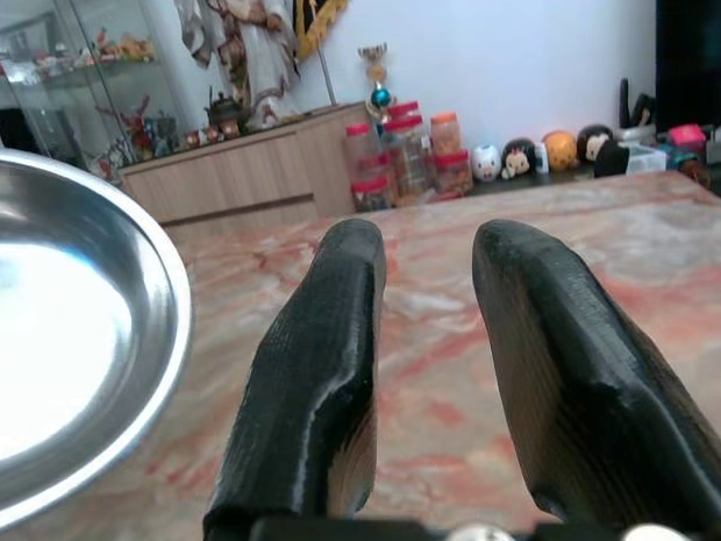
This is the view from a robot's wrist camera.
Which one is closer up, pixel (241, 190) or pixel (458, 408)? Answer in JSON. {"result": "pixel (458, 408)"}
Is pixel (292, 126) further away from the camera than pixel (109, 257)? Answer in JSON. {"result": true}
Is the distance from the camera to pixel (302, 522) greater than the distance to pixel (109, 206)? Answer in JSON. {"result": false}
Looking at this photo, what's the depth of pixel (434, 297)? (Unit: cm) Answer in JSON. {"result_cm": 45.4}
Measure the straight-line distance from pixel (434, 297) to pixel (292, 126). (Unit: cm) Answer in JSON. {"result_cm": 76.4}
